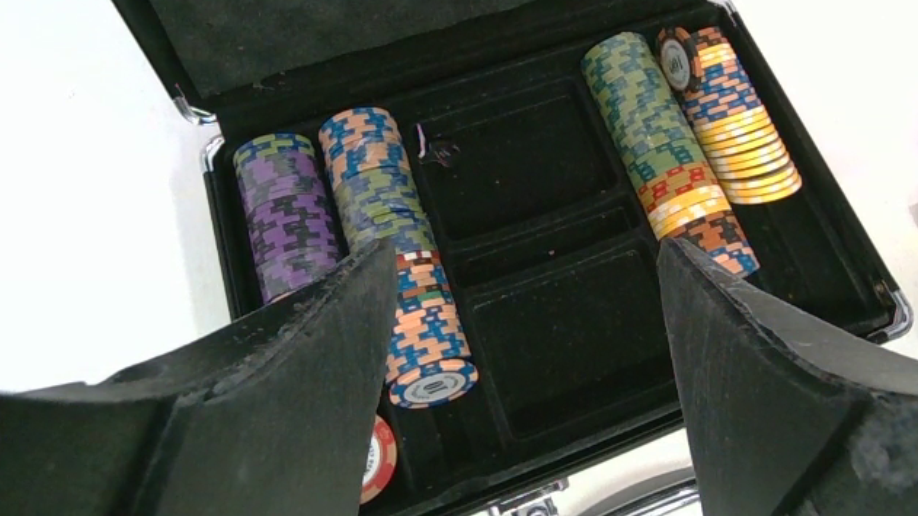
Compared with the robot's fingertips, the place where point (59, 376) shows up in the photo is lower.
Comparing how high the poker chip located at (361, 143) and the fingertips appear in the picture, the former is higher.
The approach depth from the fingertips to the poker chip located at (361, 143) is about 13 cm.
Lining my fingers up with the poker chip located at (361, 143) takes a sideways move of 8 cm to the left.
